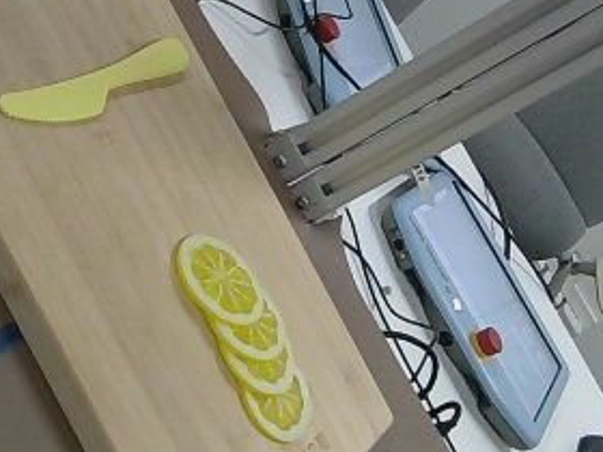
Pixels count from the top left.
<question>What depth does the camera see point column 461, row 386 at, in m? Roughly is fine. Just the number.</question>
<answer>1.02</answer>
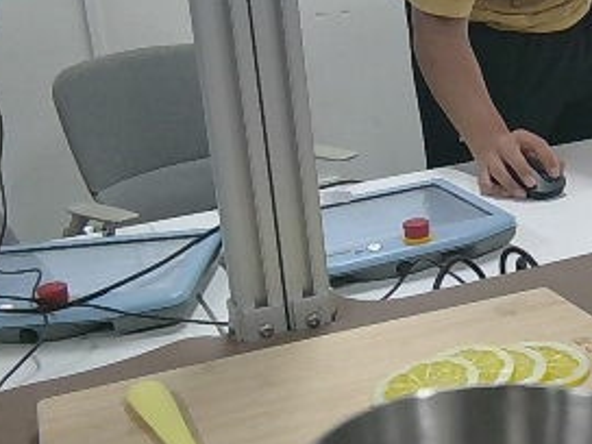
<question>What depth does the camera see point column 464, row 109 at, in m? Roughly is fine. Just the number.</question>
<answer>1.44</answer>
